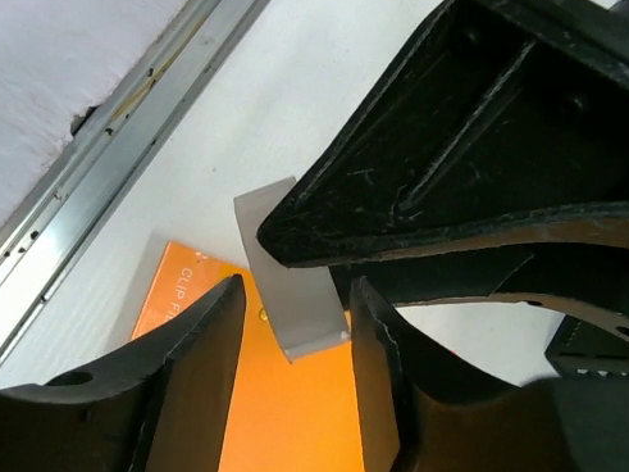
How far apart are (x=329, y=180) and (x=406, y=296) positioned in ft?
0.171

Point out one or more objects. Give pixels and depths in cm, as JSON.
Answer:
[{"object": "grey strip", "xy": [291, 293], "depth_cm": 14.5}]

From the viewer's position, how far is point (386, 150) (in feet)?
0.425

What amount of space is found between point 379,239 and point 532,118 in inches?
1.89

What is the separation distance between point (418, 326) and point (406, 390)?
1.106 ft

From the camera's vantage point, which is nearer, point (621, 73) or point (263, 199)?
point (621, 73)

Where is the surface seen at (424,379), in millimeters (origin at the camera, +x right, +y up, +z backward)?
(17, -22, -77)

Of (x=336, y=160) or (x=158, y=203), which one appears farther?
(x=158, y=203)

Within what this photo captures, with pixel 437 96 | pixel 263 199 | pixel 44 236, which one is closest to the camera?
pixel 437 96

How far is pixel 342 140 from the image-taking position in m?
0.131

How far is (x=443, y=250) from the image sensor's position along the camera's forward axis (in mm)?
124

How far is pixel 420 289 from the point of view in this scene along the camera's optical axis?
16.1 cm

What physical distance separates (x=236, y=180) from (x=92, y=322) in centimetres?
12.8

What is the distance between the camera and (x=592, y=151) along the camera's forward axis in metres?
0.119

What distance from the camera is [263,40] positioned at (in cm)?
37.2

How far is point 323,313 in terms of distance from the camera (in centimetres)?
14.4

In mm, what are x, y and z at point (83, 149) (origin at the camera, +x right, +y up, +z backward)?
(-145, 54, -315)

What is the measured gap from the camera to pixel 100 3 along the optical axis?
320 millimetres
